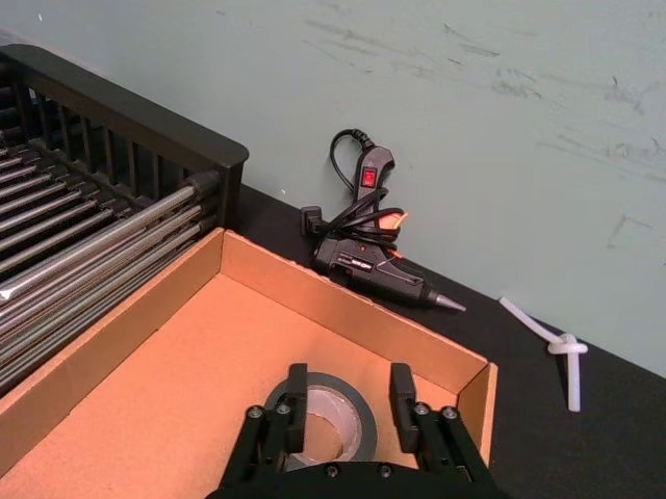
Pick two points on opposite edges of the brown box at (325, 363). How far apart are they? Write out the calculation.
Actual size: about 23.5 cm
Endpoints: (44, 365), (488, 362)
Apparent size = sqrt((488 - 44)^2 + (365 - 362)^2) = 444 px
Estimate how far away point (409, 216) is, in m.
0.349
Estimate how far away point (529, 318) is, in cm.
34.2
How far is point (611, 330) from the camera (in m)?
0.331
